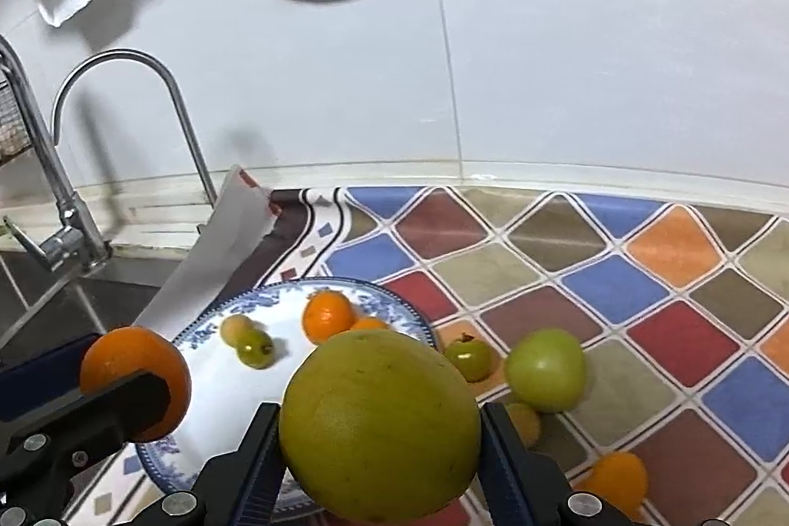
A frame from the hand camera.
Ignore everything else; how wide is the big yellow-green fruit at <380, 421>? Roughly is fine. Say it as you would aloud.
five centimetres
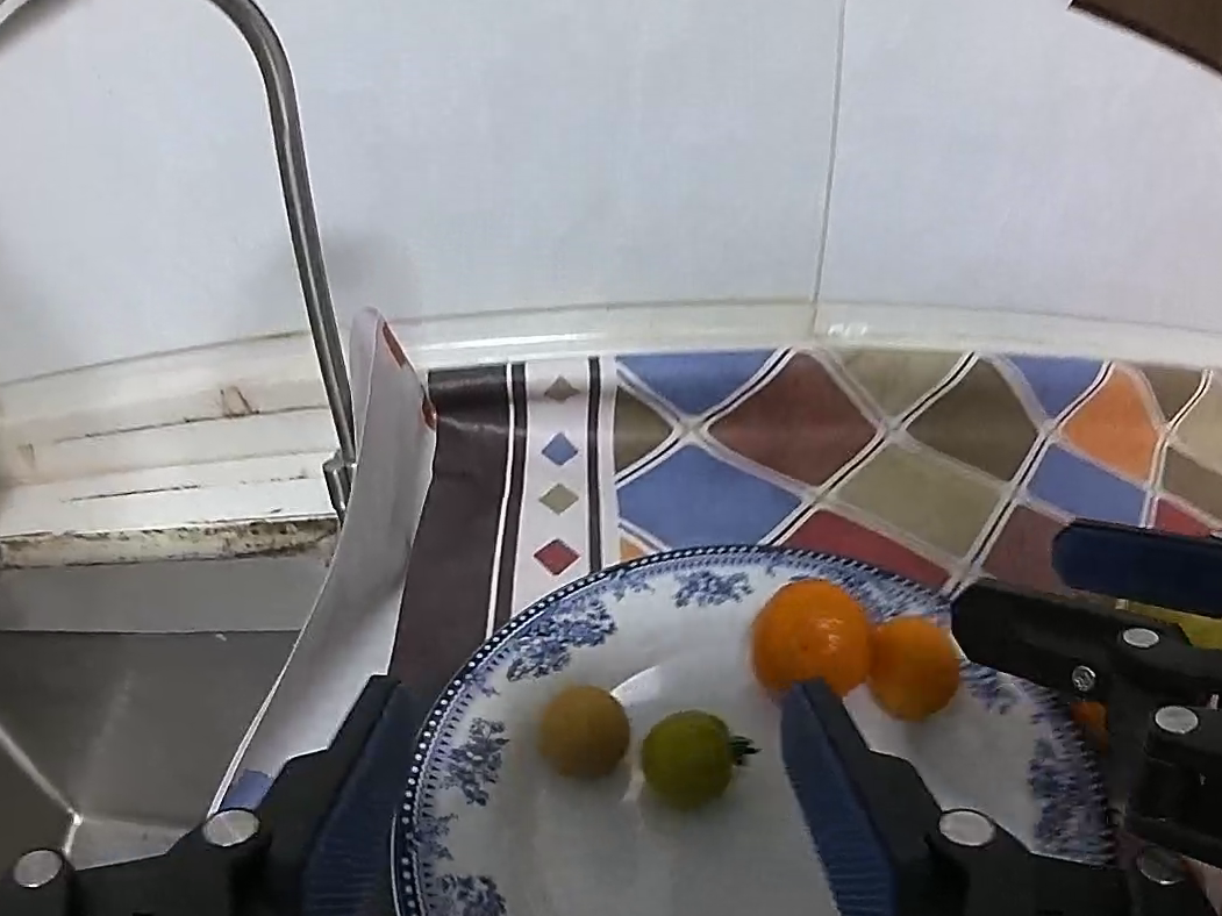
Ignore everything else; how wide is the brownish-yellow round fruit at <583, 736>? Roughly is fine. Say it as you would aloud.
three centimetres
